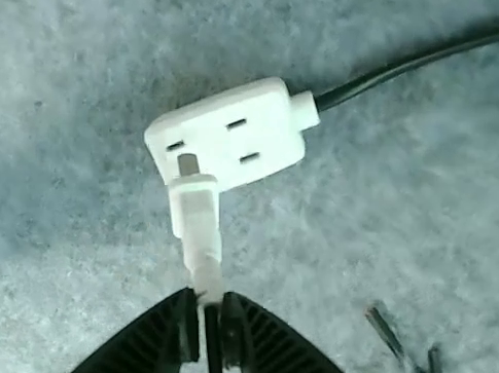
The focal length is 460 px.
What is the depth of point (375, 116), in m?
0.164
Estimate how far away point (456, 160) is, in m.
0.168
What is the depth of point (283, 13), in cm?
15.3
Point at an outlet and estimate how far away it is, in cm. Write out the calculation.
Location: (241, 132)
Edges: (157, 165), (316, 109)
Size in the image = √((316 - 157)² + (165 - 109)²) = 169 px
Real size ≈ 5.9 cm
Depth = focal length × real size / size in the image = 460 × 5.9 / 169 = 16.1 cm
